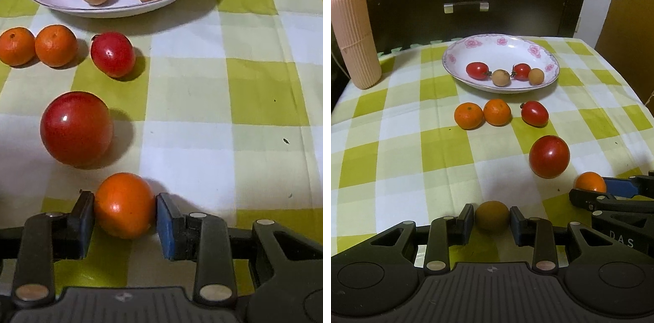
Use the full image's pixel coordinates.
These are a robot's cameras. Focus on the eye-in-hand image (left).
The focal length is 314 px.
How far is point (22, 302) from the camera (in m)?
0.054
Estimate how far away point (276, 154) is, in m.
0.174
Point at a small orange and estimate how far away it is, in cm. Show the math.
Pixel: (124, 205)
Endpoints: (125, 172), (125, 239)
Size in the image = 239 - 172 = 67 px
Actual size: about 2.9 cm
Distance = focal length * actual size / size in the image = 314 * 2.9 / 67 = 13.6 cm
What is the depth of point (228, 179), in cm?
17.1
